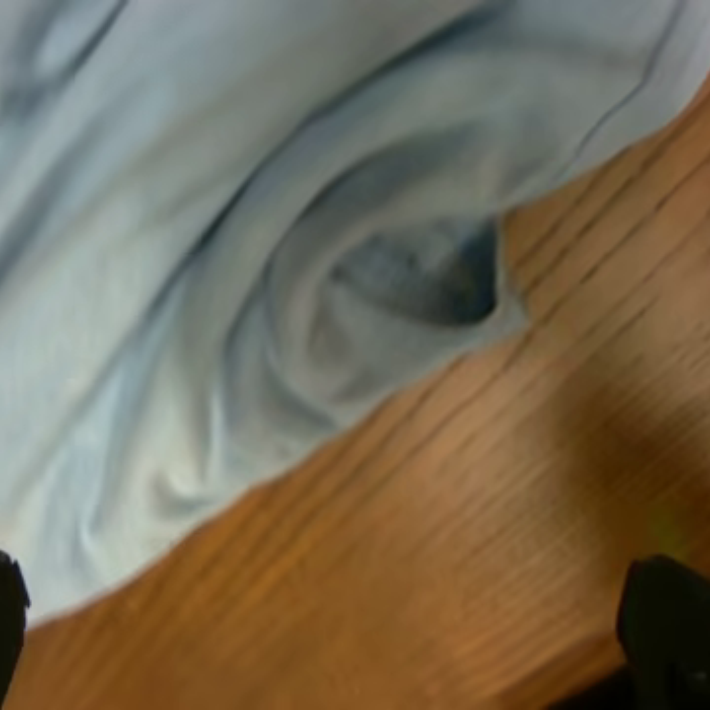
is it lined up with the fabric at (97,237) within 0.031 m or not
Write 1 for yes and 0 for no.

0

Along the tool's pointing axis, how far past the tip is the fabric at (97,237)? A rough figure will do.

approx. 0.09 m

